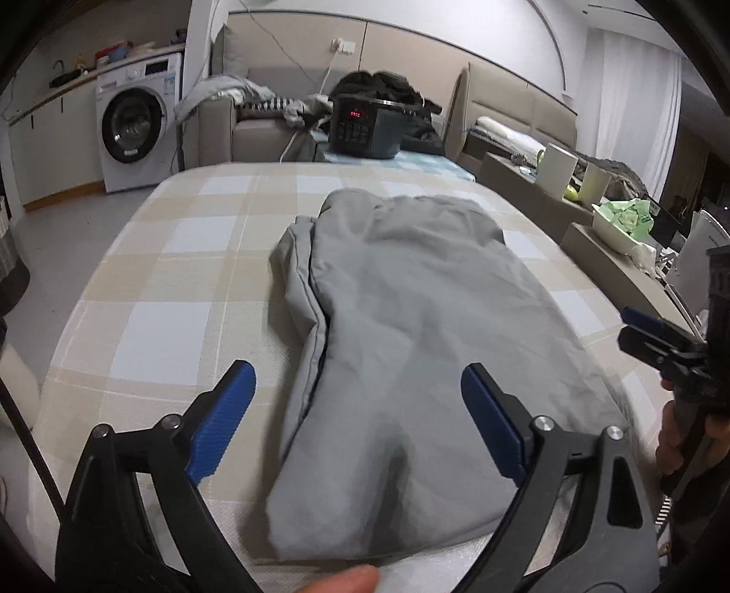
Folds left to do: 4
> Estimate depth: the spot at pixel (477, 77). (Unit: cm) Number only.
220.4
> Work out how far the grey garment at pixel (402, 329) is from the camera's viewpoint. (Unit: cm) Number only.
21.1
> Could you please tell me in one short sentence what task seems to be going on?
Someone seems to be folding a piece of cloth on a table using hand-held grippers.
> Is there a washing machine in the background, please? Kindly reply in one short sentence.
Yes, there is a washing machine in the background.
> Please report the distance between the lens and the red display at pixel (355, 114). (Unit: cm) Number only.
84.3
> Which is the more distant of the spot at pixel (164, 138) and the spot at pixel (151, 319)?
spot at pixel (164, 138)
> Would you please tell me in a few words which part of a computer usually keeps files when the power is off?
The storage drive
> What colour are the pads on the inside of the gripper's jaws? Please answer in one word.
Blue
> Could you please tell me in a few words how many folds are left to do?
4 folds
